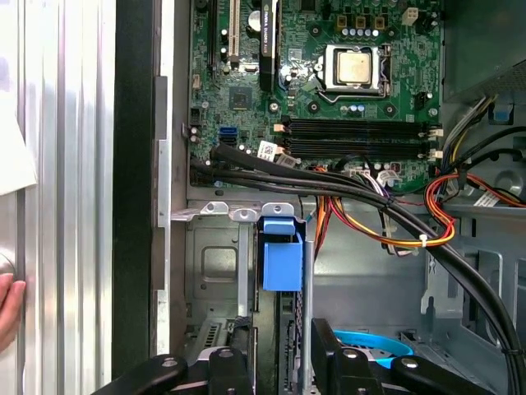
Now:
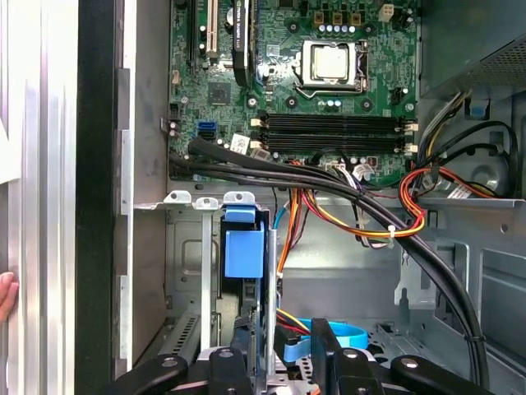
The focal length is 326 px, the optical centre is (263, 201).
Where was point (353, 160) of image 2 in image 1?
[377, 166]
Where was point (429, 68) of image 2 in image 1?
[453, 73]
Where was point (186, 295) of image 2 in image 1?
[206, 302]
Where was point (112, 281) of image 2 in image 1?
[149, 297]
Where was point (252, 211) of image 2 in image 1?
[291, 223]
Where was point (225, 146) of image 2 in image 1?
[247, 151]
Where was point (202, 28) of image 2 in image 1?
[224, 32]
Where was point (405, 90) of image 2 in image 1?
[429, 95]
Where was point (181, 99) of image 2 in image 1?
[201, 103]
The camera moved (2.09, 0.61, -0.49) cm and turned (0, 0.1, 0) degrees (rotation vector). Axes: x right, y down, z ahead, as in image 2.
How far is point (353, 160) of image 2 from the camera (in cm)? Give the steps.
In image 1: (377, 166)
Lens distortion: small
With the camera's turn undone = (377, 166) rotated by (0, -0.1, 0) degrees = (376, 166)
Parallax in x = 376 - 353 = 23 px
Pixels from centre = 376 - 263 = 113 px
Depth = (focal length * move right - pixels from centre * move ahead) / parallax = (326 * 2.09 - 113 * (-0.49)) / 23 = (681.34 - (-55.37)) / 23 = 736.71 / 23 = 32.0 cm
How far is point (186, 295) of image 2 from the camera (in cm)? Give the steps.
In image 1: (206, 302)
Lens distortion: small
With the camera's turn undone = (206, 302) rotated by (0, -0.1, 0) degrees = (205, 302)
Parallax in x = 205 - 186 = 19 px
Pixels from centre = 205 - 263 = -58 px
Depth = (focal length * move right - pixels from centre * move ahead) / parallax = (326 * 2.09 - (-58) * (-0.49)) / 19 = (681.34 - 28.42) / 19 = 652.92 / 19 = 34.4 cm
